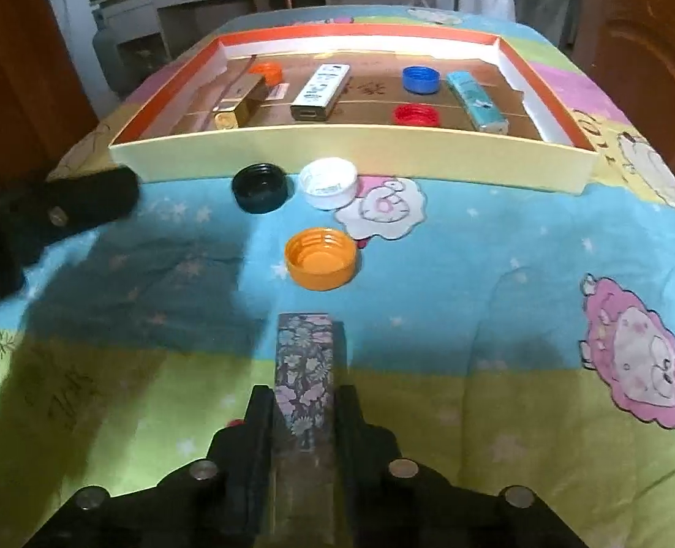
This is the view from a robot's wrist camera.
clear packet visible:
No
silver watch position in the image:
No silver watch in view
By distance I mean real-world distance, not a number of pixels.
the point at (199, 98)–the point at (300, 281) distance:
0.232 meters
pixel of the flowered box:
(305, 369)
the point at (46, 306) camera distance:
0.163 meters
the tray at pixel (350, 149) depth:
0.196 meters
